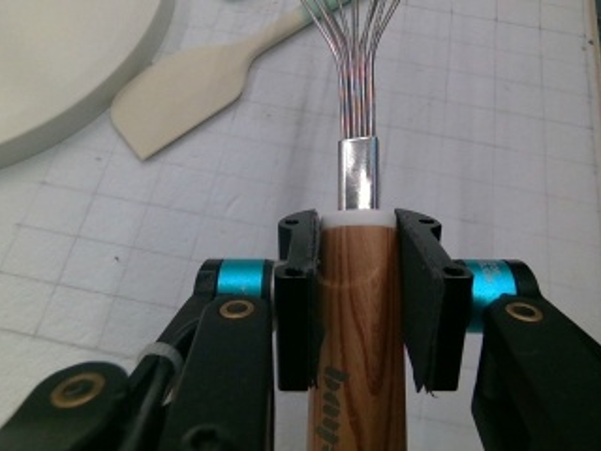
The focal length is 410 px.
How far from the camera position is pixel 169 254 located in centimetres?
16.3

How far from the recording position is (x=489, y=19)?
211 millimetres

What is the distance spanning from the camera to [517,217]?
0.556ft

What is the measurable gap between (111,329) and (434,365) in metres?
0.125

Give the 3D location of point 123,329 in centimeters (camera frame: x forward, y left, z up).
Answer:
(15.2, 6.5, -3.8)

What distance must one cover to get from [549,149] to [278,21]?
143 millimetres

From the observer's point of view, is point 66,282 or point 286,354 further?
point 66,282

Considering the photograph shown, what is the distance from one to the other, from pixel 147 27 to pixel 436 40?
14.2 centimetres

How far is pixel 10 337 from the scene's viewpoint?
0.151m

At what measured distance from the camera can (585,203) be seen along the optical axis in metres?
0.172

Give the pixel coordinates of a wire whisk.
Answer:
(359,282)

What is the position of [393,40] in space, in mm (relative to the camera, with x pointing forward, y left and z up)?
(205, -47, 94)

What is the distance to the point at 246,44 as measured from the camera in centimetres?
19.7

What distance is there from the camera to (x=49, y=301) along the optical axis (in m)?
0.156

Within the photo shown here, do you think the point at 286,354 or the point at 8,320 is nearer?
the point at 286,354

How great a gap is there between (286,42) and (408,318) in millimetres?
169

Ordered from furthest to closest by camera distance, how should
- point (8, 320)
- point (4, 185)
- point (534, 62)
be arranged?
1. point (534, 62)
2. point (4, 185)
3. point (8, 320)

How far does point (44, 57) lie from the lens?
18.6 cm
